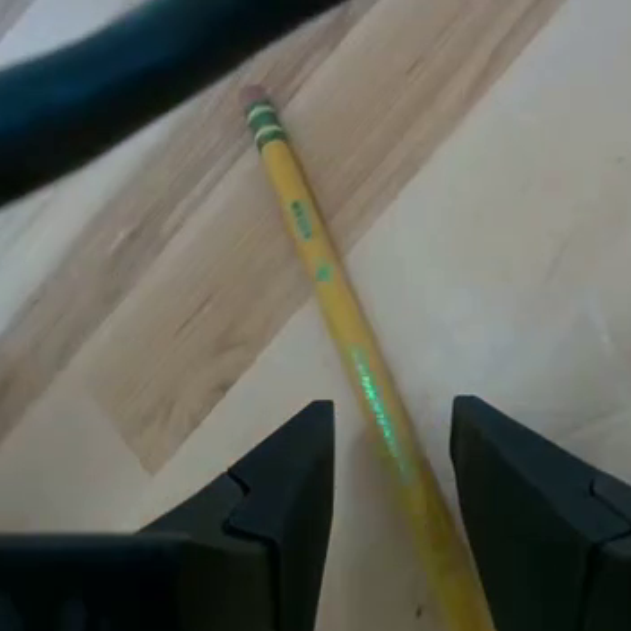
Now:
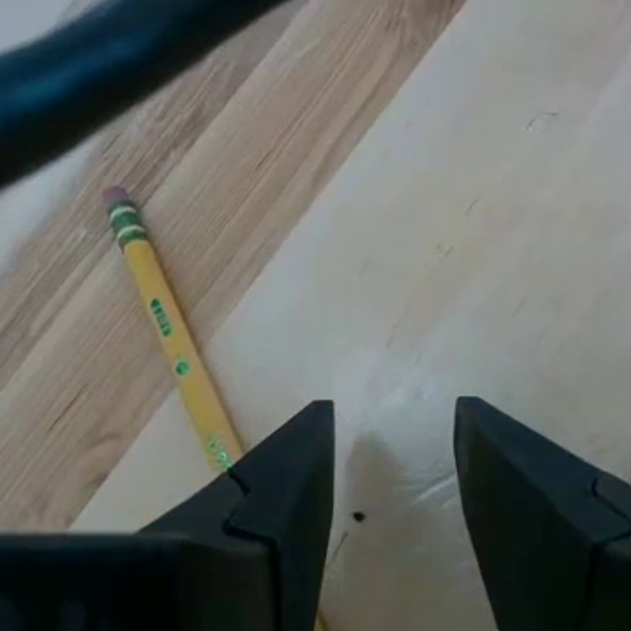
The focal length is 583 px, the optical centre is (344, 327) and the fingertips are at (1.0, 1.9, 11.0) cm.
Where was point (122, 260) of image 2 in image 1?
[260, 162]
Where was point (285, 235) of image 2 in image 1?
[438, 144]
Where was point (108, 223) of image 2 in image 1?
[245, 124]
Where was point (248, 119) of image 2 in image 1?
[402, 16]
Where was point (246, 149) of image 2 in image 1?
[399, 49]
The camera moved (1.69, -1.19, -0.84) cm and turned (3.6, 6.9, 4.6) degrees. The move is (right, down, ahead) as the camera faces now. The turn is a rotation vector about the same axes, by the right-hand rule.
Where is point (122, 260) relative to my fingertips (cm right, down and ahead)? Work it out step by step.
Match in image 1: (260, 162)
Lens distortion: small
Without the rotation = (260, 162) rotated by (-3.6, -6.9, -4.6) degrees = (177, 207)
Shift in x = 177 − 122 = 55 px
Pixels from centre = 177 − 344 = -167 px
Depth = (focal length × move right − pixels from centre × move ahead) / shift = (583 × 1.69 − (-167) × (-0.84)) / 55 = (985.27 − 140.28) / 55 = 844.99 / 55 = 15.4 cm
Right of the camera = (x − centre x) × depth / focal length = (122 − 344) × 15.4 / 583 = -5.9 cm
Down from the camera = (y − centre y) × depth / focal length = (260 − 327) × 15.4 / 583 = -1.8 cm
From the fingertips = (right, down, depth) − fingertips = (-5.9, -1.8, 15.4) − (1.0, 1.9, 11.0) = (-6.9, -3.7, 4.4) cm
Would closing now pinch that exact spot? no
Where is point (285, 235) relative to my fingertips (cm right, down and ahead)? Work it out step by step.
Match in image 1: (438, 144)
Lens distortion: small
Without the rotation = (438, 144) rotated by (-3.6, -6.9, -4.6) degrees = (353, 181)
Shift in x = 353 − 285 = 68 px
Pixels from centre = 353 − 344 = 9 px
Depth = (focal length × move right − pixels from centre × move ahead) / shift = (583 × 1.69 − 9 × (-0.84)) / 68 = (985.27 − (-7.56)) / 68 = 992.83 / 68 = 14.6 cm
Right of the camera = (x − centre x) × depth / focal length = (285 − 344) × 14.6 / 583 = -1.5 cm
Down from the camera = (y − centre y) × depth / focal length = (235 − 327) × 14.6 / 583 = -2.3 cm
From the fingertips = (right, down, depth) − fingertips = (-1.5, -2.3, 14.6) − (1.0, 1.9, 11.0) = (-2.5, -4.2, 3.6) cm
Would closing now pinch that exact spot? no
